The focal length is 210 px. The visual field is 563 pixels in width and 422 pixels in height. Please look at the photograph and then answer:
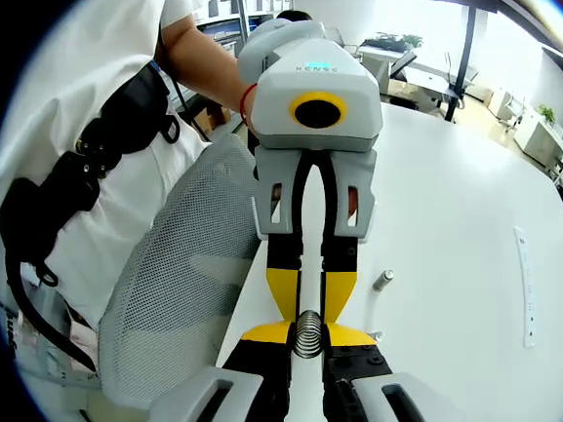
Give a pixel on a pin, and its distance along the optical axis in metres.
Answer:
(382,280), 0.235 metres

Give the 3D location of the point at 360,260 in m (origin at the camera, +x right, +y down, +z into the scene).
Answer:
(0.122, 0.077, 0.299)

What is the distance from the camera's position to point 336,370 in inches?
2.37

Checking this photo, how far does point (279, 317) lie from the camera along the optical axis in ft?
0.878

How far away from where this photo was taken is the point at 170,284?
0.805 feet

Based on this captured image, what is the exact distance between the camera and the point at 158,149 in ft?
0.618

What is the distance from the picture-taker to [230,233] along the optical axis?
331 millimetres

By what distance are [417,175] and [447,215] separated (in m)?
0.115

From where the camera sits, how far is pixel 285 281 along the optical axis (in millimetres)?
128

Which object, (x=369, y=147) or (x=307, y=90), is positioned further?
(x=369, y=147)

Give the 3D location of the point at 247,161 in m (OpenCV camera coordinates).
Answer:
(-0.058, -0.084, 0.340)

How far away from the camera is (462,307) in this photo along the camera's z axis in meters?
0.213

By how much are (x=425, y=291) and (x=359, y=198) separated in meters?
0.248

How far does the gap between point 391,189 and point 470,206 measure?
207 mm

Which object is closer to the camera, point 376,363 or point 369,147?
point 376,363

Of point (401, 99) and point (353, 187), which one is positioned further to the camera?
point (401, 99)

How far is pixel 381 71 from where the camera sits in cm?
148.1

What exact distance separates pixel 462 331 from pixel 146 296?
469mm
